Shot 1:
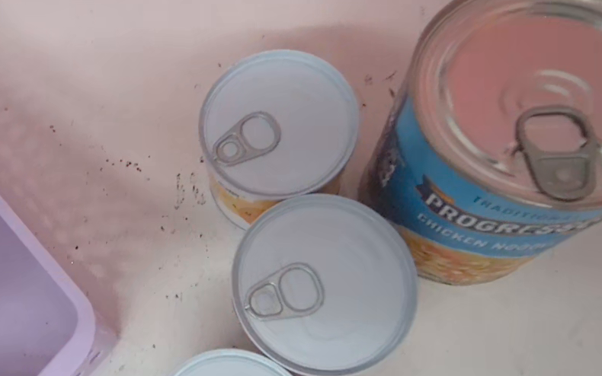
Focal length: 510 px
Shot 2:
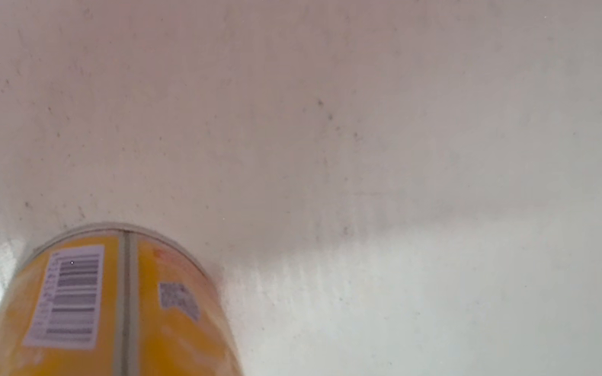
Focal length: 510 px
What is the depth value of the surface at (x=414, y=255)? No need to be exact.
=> Around 6 inches.
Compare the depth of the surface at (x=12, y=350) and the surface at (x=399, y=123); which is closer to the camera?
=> The surface at (x=12, y=350).
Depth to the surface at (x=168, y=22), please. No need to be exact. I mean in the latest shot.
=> Around 5 inches.
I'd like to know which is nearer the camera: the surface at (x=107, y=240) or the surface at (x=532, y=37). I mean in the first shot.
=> The surface at (x=532, y=37).
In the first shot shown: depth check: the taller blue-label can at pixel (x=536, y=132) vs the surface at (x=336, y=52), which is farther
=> The surface at (x=336, y=52).
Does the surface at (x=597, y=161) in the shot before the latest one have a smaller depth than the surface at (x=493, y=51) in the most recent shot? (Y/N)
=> N.
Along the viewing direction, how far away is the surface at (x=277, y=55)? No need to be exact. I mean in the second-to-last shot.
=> Around 11 inches.
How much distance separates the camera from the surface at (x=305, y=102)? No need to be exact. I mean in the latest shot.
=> Around 5 inches.
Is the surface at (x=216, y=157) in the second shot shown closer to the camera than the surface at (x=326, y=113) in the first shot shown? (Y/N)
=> Y.
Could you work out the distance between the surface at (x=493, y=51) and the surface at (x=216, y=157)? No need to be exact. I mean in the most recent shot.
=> Around 3 inches.
